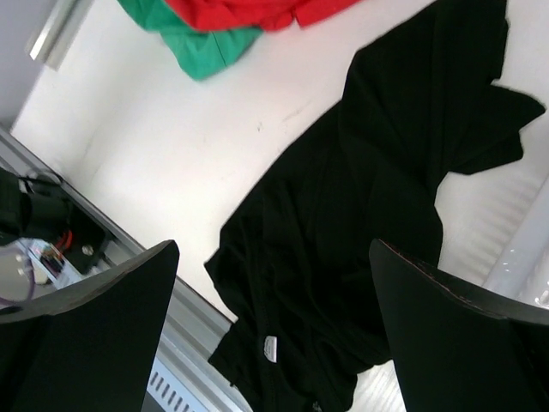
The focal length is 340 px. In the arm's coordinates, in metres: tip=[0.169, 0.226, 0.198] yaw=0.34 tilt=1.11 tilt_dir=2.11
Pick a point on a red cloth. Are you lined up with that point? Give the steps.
Red cloth: at (202, 15)
Going straight down, the gripper lands at: (344, 262)
Offset right in the picture ≈ -0.143 m
Offset up in the picture ≈ 0.281 m
Picture right, in the arm's axes = (cos(yaw), sin(yaw)) = (cos(0.34), sin(0.34)) = (0.943, 0.333)
Picture up, in the arm's axes = (-sin(yaw), cos(yaw)) = (-0.333, 0.943)
Move = offset right × picture right + offset up × picture up = -0.143 × (0.943, 0.333) + 0.281 × (-0.333, 0.943) = (-0.228, 0.217) m
New position = tip + move = (0.169, 0.226) + (-0.228, 0.217) = (-0.059, 0.443) m
Length of the move = √((-0.228)² + 0.217²) = 0.315 m
Lined up (within 0.02 m)? 0.315 ≥ 0.02, so no
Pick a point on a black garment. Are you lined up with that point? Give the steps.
Black garment: at (420, 113)
Going straight down, the gripper lands at: (344, 262)
Offset right in the picture ≈ 0.073 m
Offset up in the picture ≈ 0.124 m
Picture right, in the arm's axes = (cos(yaw), sin(yaw)) = (cos(0.34), sin(0.34)) = (0.943, 0.333)
Picture up, in the arm's axes = (-sin(yaw), cos(yaw)) = (-0.333, 0.943)
Move = offset right × picture right + offset up × picture up = 0.073 × (0.943, 0.333) + 0.124 × (-0.333, 0.943) = (0.028, 0.141) m
New position = tip + move = (0.169, 0.226) + (0.028, 0.141) = (0.197, 0.367) m
Length of the move = √(0.028² + 0.141²) = 0.144 m
Lined up (within 0.02 m)? 0.144 ≥ 0.02, so no
